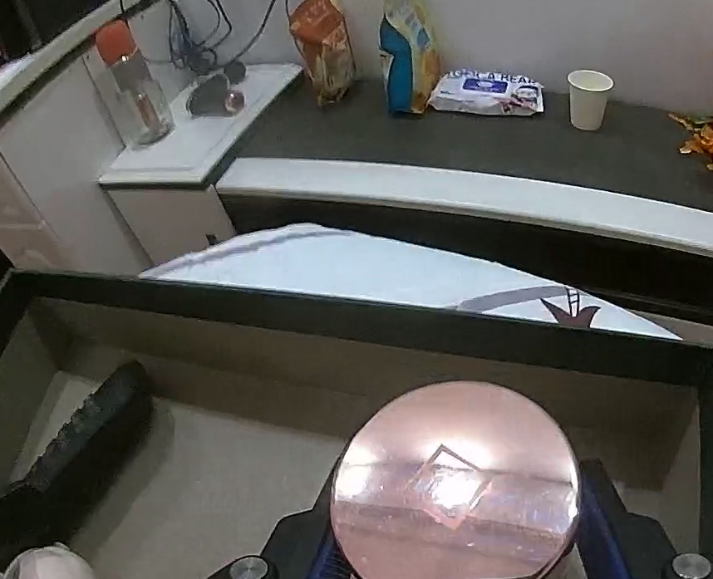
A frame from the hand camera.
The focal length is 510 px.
Which one is deeper in the image, point (203, 1) or the round pink tin at (455, 502)? Use a full sentence.
Of the round pink tin at (455, 502) and point (203, 1), the one with the larger depth is point (203, 1).

is point (286, 284) closer than 43 centimeters to the camera
Return a boolean.
True

Give me the range from the camera to point (215, 80). Use a full sentence.
Point (215, 80) appears at a camera distance of 98 centimeters.

